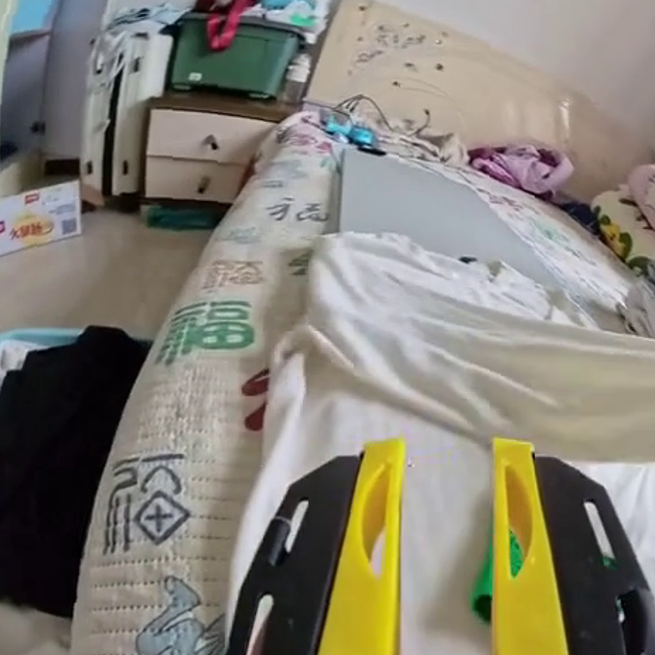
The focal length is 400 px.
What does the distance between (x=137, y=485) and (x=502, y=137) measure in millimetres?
2329

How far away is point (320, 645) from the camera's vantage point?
0.056 metres

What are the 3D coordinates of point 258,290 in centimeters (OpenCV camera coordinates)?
(-8.1, -4.4, 47.8)

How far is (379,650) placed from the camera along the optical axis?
0.173 ft

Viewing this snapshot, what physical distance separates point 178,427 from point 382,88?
205.3 cm

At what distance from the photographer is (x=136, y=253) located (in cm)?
154.7

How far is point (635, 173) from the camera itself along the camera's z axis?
1456mm

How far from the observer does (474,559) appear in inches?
8.41

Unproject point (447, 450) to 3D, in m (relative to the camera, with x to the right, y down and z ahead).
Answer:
(0.094, 0.097, 0.296)

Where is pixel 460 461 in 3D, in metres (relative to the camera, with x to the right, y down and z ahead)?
(0.103, 0.104, 0.287)

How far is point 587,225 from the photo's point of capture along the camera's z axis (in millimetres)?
1651

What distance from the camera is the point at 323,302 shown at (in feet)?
1.450

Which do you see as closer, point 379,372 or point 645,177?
point 379,372

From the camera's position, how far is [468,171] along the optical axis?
1.708 m

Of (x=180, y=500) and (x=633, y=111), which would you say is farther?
(x=633, y=111)

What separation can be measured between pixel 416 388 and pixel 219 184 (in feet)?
5.124

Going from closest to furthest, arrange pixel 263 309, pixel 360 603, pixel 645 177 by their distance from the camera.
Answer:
pixel 360 603, pixel 263 309, pixel 645 177

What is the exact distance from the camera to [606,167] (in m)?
2.016

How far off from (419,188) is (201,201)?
1008 millimetres

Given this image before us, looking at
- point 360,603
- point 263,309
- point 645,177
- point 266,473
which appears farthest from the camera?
point 645,177

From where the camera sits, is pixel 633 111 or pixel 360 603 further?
pixel 633 111

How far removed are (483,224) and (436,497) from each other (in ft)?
2.802

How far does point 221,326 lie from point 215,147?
141.0 centimetres
